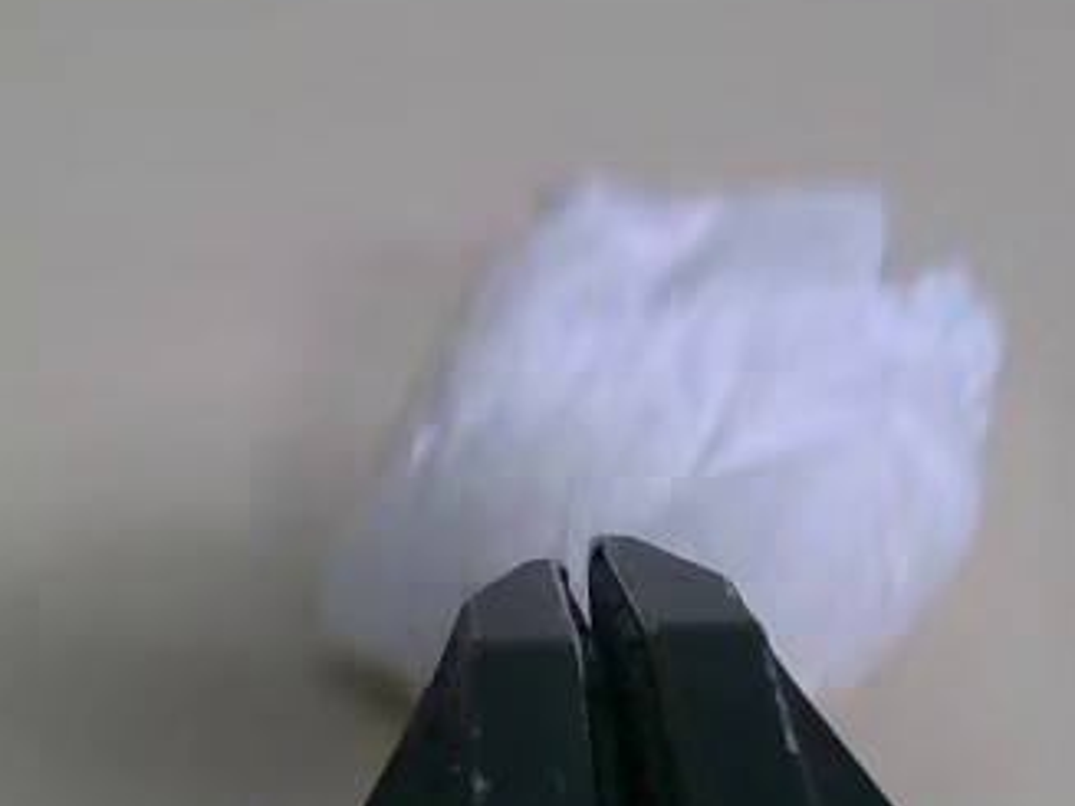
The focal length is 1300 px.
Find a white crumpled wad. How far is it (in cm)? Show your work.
Location: (678, 416)
Opposite edges: (402, 428), (983, 451)
Apparent size = sqrt((983 - 402)^2 + (451 - 428)^2) = 581 px
Physical size ≈ 5.6 cm
Distance from the camera = focal length * physical size / apparent size = 1300 * 5.6 / 581 = 12.5 cm
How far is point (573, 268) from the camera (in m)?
0.13
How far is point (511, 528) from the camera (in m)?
0.12
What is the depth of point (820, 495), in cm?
12.0
